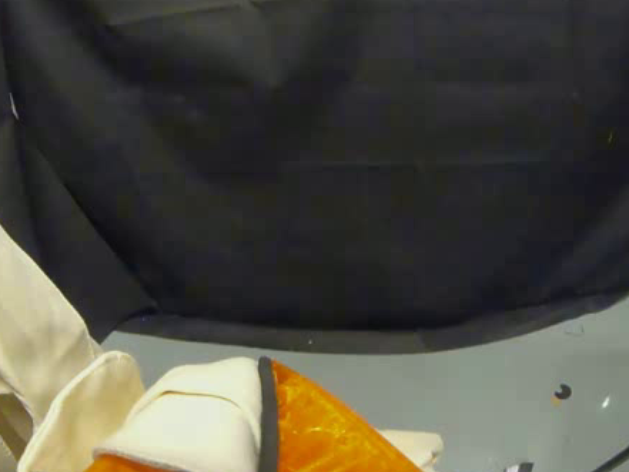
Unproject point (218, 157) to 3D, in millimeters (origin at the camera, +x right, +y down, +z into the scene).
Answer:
(-175, -162, 814)

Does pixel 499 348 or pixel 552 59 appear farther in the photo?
pixel 499 348

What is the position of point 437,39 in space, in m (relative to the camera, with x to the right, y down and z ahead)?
(0.205, -0.345, 0.649)

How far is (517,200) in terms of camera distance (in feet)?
2.662

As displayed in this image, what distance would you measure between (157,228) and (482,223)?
659 mm

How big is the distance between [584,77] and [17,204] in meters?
1.149

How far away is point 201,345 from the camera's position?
1.037 m

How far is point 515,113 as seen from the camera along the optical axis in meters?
0.702

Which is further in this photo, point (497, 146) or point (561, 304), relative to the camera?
point (561, 304)

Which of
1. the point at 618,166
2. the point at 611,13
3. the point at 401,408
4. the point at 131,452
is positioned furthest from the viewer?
the point at 401,408

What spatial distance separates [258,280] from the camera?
981 millimetres

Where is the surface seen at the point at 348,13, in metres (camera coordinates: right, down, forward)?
(0.064, -0.396, 0.648)

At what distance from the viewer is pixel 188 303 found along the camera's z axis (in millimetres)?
1056

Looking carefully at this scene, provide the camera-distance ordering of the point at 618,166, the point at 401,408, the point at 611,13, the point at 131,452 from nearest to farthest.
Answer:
1. the point at 131,452
2. the point at 611,13
3. the point at 618,166
4. the point at 401,408

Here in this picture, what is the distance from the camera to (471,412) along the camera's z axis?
90.0 cm

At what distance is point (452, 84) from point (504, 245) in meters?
0.398

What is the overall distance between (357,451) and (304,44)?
71.4 cm

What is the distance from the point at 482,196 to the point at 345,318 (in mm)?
444

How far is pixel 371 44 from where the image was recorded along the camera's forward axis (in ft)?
2.199

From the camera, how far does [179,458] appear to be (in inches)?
3.46

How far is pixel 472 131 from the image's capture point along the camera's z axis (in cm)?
73.2

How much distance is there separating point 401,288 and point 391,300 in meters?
0.043
